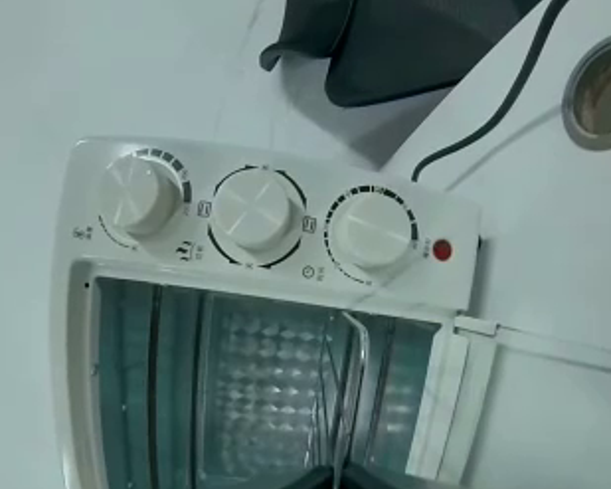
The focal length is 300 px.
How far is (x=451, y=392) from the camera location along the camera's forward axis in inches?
5.85

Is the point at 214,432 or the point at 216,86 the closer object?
the point at 214,432

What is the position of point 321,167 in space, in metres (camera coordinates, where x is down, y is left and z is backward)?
(-0.042, -0.008, -0.166)

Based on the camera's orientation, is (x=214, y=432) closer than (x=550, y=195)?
No

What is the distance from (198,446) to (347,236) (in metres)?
0.39

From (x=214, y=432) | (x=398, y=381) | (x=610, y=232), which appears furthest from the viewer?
(x=214, y=432)

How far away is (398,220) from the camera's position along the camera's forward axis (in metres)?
0.15

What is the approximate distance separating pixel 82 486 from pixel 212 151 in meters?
0.22

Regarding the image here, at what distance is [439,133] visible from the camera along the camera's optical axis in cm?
31.6

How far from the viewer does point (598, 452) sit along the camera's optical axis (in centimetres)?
6.7

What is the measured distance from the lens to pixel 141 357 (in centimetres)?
20.6

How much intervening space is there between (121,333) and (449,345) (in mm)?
228

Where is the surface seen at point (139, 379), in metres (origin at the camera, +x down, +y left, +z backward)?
(0.098, 0.133, -0.203)

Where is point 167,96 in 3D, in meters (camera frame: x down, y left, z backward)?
(-0.311, 0.282, -0.591)

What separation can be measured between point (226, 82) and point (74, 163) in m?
0.53

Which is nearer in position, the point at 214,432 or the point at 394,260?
the point at 394,260

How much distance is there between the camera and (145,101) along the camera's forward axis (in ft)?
1.92

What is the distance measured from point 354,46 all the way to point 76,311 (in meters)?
0.52

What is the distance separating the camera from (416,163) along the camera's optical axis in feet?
1.22

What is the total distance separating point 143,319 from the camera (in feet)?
0.69

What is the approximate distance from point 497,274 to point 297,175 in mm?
142

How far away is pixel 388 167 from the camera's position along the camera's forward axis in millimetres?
495

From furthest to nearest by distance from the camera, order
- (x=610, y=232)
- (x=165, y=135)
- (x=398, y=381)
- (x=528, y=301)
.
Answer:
(x=165, y=135) → (x=398, y=381) → (x=528, y=301) → (x=610, y=232)
